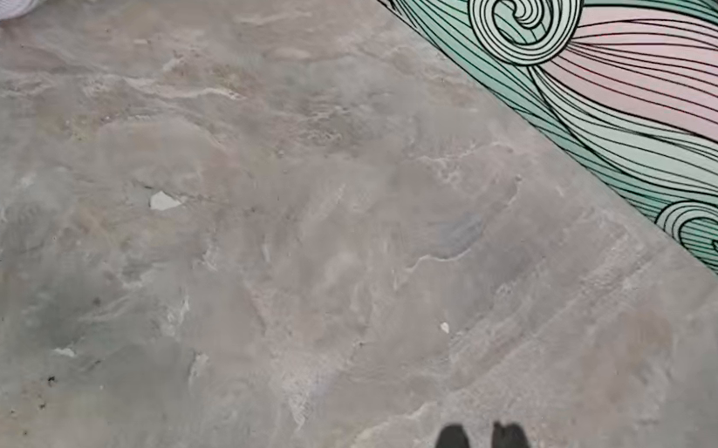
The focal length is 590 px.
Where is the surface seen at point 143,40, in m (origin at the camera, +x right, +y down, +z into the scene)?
(-0.184, -0.155, 0.550)

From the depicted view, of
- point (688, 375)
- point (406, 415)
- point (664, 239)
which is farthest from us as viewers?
point (664, 239)

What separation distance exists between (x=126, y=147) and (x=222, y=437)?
221mm

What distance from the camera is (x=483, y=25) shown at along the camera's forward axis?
622 millimetres

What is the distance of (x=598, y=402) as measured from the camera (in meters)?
0.55

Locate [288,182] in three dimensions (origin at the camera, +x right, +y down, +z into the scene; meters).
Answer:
(-0.056, -0.037, 0.539)

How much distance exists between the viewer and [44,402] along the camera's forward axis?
0.44m

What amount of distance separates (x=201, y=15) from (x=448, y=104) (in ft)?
0.85

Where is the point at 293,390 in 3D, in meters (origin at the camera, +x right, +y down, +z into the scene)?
(-0.041, 0.111, 0.479)

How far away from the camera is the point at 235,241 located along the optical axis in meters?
0.51

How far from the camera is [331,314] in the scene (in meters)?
0.51

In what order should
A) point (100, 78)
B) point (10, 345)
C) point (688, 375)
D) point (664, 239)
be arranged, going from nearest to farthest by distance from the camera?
point (10, 345), point (100, 78), point (688, 375), point (664, 239)

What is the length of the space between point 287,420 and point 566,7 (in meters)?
0.43

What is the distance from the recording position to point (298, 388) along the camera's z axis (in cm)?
48.1

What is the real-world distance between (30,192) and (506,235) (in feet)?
1.29

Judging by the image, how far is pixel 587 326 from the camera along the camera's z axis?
0.57m

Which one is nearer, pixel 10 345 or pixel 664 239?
pixel 10 345

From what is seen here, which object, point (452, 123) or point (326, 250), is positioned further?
point (452, 123)

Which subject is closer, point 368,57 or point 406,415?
point 406,415

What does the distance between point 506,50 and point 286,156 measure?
0.883 ft

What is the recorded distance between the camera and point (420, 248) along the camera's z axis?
1.811ft

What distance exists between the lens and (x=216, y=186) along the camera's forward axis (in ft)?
1.70

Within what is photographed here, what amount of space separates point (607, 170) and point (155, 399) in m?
0.50
